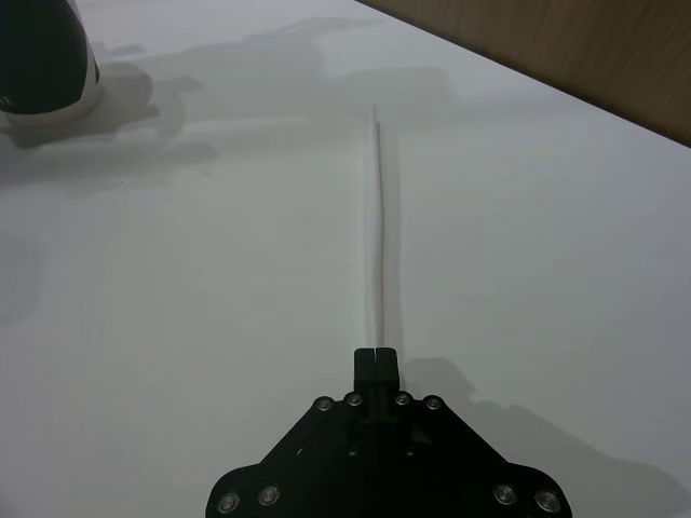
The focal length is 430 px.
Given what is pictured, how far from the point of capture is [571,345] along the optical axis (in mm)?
194

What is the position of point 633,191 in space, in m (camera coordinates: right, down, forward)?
(0.170, -0.040, 0.249)

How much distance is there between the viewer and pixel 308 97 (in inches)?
11.49

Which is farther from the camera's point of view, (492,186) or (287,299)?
(492,186)

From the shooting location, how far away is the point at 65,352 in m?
0.184

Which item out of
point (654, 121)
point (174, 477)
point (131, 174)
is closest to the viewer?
point (174, 477)

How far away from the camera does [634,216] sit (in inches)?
9.43

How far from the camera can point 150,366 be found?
0.182m

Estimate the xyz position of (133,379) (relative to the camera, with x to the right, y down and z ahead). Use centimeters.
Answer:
(-9.1, 5.1, 17.8)

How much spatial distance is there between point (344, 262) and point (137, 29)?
0.910 ft

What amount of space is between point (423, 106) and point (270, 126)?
0.345 feet

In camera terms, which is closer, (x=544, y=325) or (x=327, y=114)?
(x=544, y=325)

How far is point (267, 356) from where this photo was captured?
0.187 m

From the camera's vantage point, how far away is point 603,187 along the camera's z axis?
251 millimetres

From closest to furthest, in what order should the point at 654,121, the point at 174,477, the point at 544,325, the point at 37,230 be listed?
the point at 174,477 → the point at 544,325 → the point at 37,230 → the point at 654,121

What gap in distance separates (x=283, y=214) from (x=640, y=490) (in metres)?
0.199

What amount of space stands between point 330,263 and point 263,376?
0.212 ft

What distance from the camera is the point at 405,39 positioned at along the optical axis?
0.338m

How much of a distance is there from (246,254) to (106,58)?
217mm

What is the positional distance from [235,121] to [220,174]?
4.8 centimetres

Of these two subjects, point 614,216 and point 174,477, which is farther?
point 614,216

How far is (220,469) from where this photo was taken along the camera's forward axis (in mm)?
161

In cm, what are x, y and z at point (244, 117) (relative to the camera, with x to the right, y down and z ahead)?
(-6.8, -9.4, 27.8)
